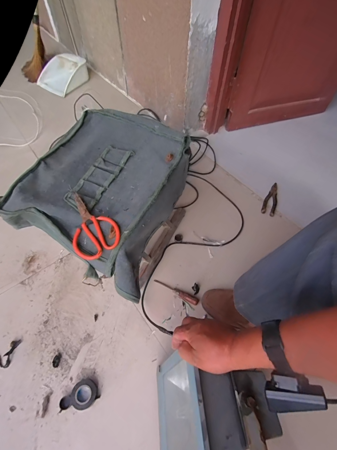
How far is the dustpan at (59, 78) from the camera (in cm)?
134.2
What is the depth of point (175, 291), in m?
0.68
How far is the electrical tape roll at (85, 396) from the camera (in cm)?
55.3
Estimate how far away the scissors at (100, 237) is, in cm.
46.9
